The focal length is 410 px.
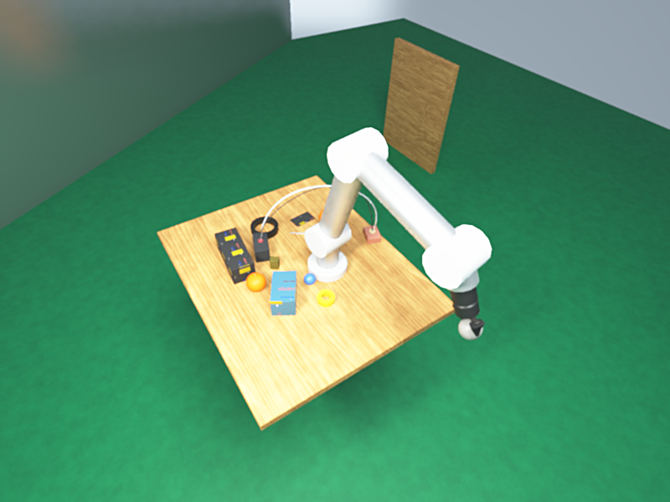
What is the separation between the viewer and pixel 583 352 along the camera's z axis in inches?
90.57

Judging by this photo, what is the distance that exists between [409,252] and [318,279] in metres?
1.56

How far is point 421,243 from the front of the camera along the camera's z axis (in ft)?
3.04

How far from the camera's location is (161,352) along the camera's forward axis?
2.23 meters

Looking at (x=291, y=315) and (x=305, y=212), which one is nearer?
(x=291, y=315)

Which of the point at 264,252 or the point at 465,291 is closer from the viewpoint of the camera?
the point at 465,291

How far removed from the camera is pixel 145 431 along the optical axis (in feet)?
6.35

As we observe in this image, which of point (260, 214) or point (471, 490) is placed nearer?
point (260, 214)

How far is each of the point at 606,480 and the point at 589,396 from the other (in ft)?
1.32

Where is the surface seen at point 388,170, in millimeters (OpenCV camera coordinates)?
(124, -188, 960)

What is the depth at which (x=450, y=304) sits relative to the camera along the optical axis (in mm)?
1325

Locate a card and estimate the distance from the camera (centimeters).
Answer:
[302,219], 160.0 centimeters

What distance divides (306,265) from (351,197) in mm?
408

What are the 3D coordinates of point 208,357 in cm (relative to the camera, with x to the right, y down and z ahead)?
(-68.1, 57.3, 221.6)

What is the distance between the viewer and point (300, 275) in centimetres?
139.6

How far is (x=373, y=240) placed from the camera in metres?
1.50

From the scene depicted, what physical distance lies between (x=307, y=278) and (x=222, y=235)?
0.34 meters

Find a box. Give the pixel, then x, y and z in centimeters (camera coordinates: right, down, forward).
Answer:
(283, 293), at (-15.6, 12.8, 124.8)

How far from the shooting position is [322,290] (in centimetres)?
132.8
